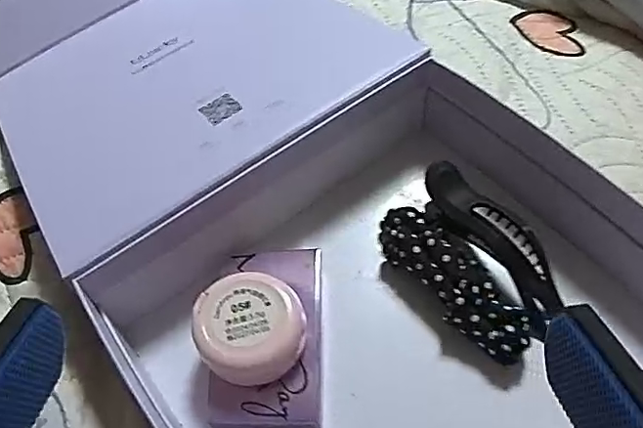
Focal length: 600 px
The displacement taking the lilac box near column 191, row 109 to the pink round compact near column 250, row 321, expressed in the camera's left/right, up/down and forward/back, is 4 cm right, 9 cm down and 7 cm back.
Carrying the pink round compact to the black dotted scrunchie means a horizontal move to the right in the frame.
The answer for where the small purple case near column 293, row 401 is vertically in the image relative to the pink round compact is down.
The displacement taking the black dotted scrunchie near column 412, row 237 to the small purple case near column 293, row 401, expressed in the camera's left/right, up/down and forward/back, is 6 cm left, 7 cm down and 4 cm back.
